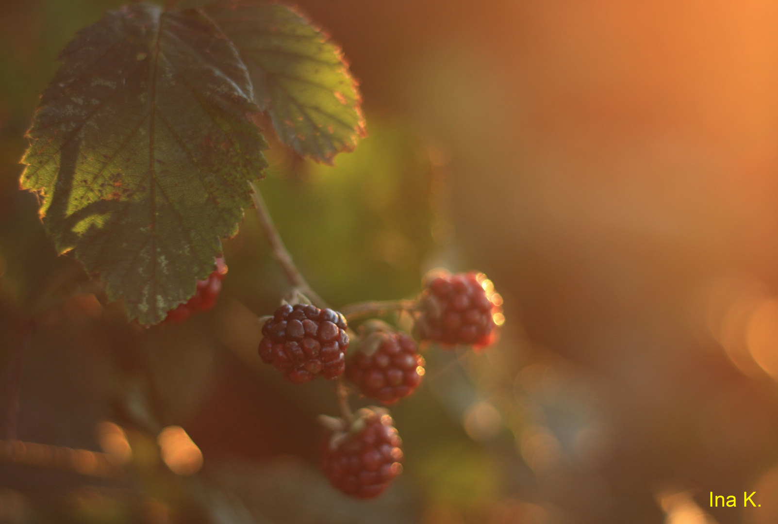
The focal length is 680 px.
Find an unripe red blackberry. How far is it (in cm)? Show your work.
Pixel: (305, 342)
Edges: (262, 336), (347, 347)
Apparent size = √((347 − 262)² + (347 − 336)²) = 86 px
Actual size ≈ 1.5 cm
Depth = focal length × actual size ÷ apparent size = 680 × 1.5 ÷ 86 = 11.9 cm
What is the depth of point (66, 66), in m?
0.117
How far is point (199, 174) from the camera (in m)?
0.118
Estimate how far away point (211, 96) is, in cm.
11.8
